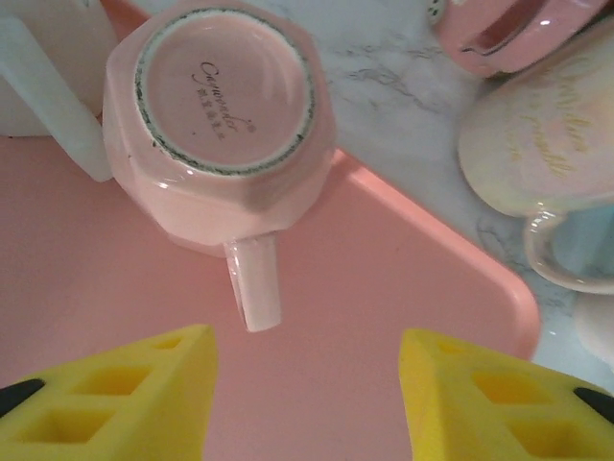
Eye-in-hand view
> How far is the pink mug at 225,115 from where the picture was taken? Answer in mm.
It's about 100 mm away.
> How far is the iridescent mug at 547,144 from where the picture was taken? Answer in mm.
It's about 179 mm away.
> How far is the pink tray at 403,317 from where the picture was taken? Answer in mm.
It's about 225 mm away.
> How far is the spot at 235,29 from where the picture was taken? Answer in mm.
It's about 101 mm away.
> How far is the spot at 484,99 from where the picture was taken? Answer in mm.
It's about 231 mm away.
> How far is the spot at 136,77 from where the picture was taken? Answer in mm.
It's about 94 mm away.
